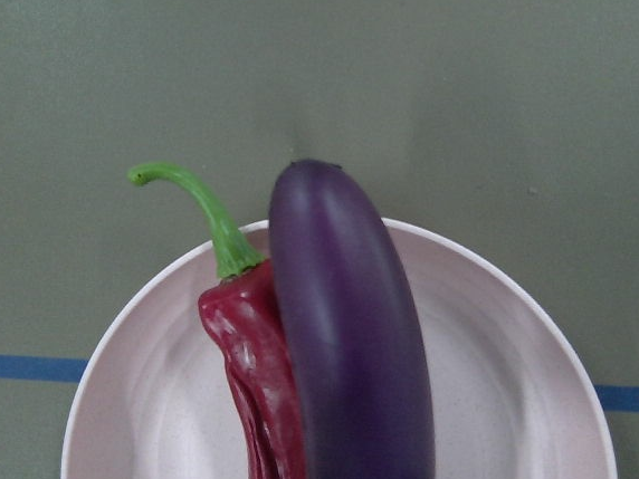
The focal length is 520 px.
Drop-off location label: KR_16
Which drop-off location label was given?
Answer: The drop-off location label is KR_16.
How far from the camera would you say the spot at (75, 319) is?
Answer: About 22.8 cm
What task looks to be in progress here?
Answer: It looks like produce is being placed on or picked from a plate, though no motion is visible.
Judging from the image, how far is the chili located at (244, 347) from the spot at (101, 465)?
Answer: About 9.0 cm
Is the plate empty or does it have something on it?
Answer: It has items on it.
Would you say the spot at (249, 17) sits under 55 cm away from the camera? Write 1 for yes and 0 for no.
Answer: 1
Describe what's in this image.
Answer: A purple eggplant and a wrinkled red pepper with a green stem sit side by side on a pale pink plate, on a grey-green surface with a blue stripe.
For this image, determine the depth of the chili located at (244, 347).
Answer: About 17.0 cm
